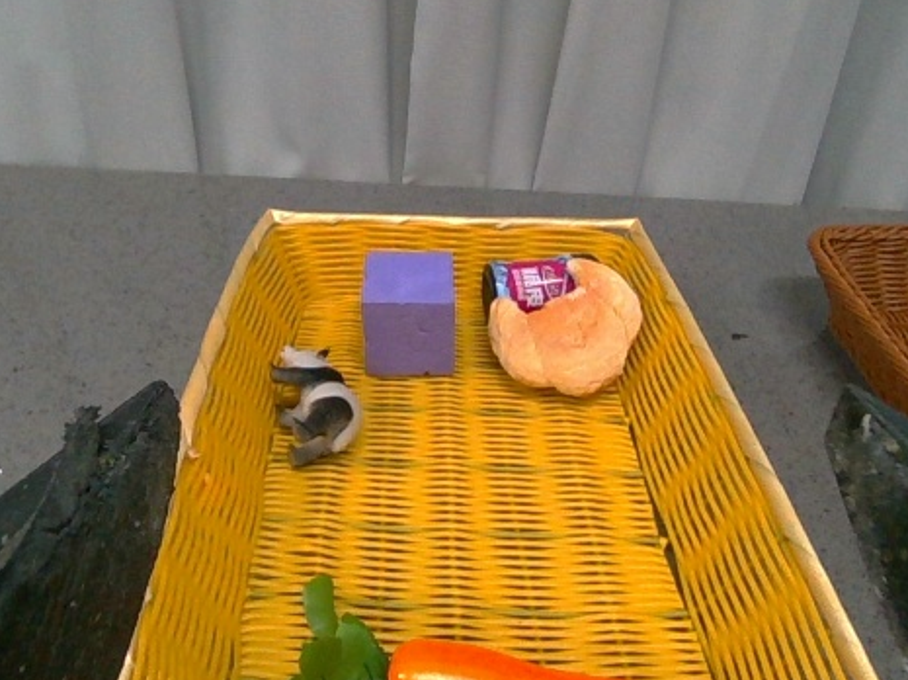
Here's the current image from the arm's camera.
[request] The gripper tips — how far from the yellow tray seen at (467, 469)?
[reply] Approximately 0.350 meters
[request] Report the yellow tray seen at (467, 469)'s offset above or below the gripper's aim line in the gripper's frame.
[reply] Down 0.250 meters
